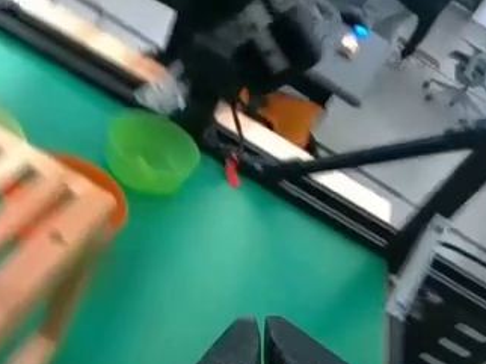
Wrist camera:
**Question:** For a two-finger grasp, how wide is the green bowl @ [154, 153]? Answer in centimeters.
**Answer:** 12.2 centimeters, roughly.

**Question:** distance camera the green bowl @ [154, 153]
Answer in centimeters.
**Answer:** Depth: 66.8 centimeters.

